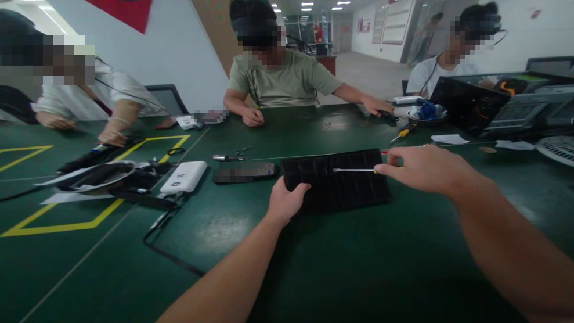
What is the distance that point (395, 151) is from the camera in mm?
264

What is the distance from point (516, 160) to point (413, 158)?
0.580 m

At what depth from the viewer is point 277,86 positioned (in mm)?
1113

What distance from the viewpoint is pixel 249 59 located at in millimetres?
1198

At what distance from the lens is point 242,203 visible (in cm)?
46.5

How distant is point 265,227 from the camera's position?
30.5cm

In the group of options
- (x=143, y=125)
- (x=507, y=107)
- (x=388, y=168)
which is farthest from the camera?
(x=143, y=125)

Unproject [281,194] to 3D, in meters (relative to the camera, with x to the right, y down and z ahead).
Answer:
(-0.009, 0.087, 0.359)

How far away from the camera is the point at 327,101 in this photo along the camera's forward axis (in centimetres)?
114.0

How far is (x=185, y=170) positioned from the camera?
0.585 m

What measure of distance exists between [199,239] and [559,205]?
0.801m

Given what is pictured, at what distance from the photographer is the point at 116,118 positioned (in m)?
1.017

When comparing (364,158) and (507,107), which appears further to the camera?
(507,107)

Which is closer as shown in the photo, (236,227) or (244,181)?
(236,227)

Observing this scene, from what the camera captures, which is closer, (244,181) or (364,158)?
(364,158)

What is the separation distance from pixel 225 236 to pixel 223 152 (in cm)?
42.7

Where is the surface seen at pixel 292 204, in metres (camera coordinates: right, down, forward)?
(0.012, 0.109, 0.339)

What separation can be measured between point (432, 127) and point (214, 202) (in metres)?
0.880

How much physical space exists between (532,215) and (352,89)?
94.4 centimetres

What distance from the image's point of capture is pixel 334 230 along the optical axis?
1.076 feet

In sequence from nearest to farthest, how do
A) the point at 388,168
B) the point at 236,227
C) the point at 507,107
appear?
1. the point at 388,168
2. the point at 236,227
3. the point at 507,107

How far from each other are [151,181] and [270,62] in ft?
3.155

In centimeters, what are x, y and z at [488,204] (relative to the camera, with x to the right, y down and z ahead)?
(20.8, 5.8, 14.3)
